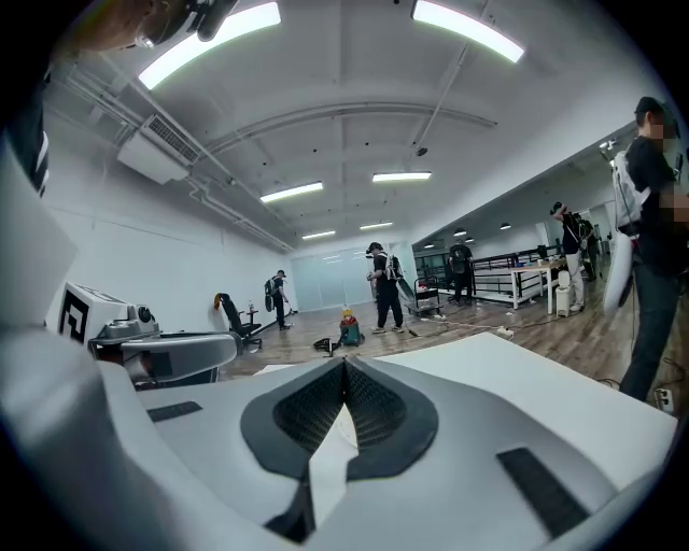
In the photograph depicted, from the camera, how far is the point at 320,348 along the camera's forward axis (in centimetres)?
249.4

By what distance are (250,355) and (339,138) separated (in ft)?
12.95

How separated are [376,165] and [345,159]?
2.333ft

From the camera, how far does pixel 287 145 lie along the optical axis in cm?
213.4

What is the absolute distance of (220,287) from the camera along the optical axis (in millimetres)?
2777

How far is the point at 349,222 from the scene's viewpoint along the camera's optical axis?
18.208ft

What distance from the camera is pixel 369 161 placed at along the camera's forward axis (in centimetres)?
289.8

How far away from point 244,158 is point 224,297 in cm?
244.0

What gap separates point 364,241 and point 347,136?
140.18 inches

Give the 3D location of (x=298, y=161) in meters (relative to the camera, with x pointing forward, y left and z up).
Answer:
(2.575, 0.859, 2.067)

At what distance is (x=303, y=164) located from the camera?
2.65 meters

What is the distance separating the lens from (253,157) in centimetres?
218.0

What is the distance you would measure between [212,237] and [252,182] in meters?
1.39

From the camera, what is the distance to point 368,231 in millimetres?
5488

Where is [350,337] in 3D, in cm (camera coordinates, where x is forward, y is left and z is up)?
(245.1, -7.5, -98.7)

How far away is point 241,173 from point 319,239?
340.1cm

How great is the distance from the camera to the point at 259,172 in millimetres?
2600

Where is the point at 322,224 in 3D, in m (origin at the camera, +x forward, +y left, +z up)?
(5.614, 0.825, 1.788)
